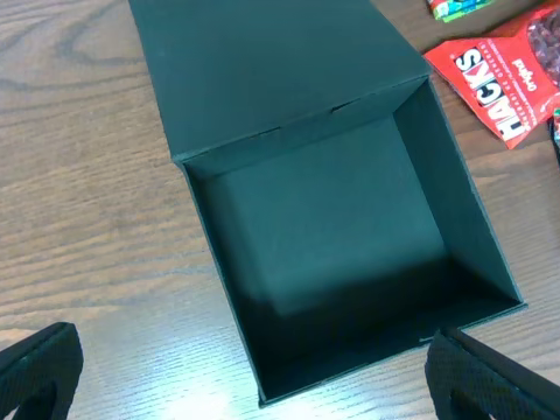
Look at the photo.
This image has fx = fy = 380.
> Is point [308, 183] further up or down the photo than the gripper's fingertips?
up
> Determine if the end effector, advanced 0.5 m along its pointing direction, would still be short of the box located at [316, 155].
no
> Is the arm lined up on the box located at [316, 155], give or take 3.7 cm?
no
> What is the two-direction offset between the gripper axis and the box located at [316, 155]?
right by 0.061 m, down by 0.038 m
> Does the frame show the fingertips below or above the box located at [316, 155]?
below
